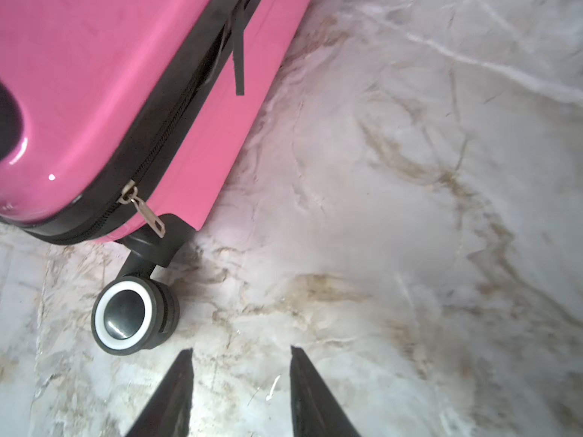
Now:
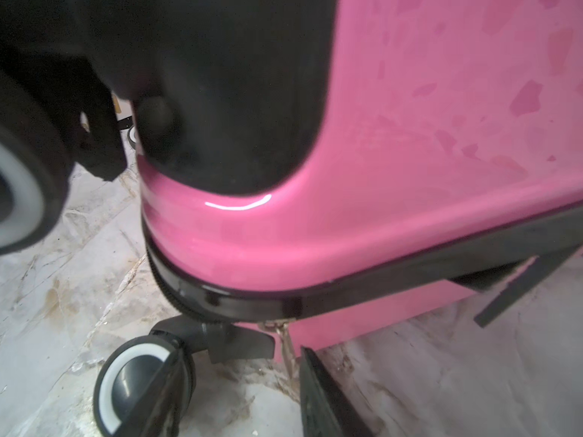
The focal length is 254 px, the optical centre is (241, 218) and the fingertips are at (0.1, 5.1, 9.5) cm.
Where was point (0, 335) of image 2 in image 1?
out of view
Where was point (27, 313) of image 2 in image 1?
out of view
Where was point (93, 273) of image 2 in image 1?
[14, 328]
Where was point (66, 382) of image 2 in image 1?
[36, 406]
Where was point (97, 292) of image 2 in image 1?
[25, 338]
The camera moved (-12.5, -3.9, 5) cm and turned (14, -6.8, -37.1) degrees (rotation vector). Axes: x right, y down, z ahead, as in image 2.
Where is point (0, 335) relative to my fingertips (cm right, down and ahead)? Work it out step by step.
In image 1: out of view, so can't triangulate
Depth by eye ≈ 23.4 cm
Right of the camera ≈ -22.3 cm
Down from the camera ≈ 10.2 cm
From the fingertips = (right, down, depth) − fingertips = (-22.3, 10.2, 23.4) − (0.1, 5.1, 9.5) = (-22.4, 5.1, 13.9) cm
Between the fingers? no
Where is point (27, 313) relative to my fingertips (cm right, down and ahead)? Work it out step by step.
In image 1: out of view, so can't triangulate
Depth by eye ≈ 24.8 cm
Right of the camera ≈ -21.0 cm
Down from the camera ≈ 8.8 cm
From the fingertips = (right, down, depth) − fingertips = (-21.0, 8.8, 24.8) − (0.1, 5.1, 9.5) = (-21.1, 3.7, 15.3) cm
Between the fingers? no
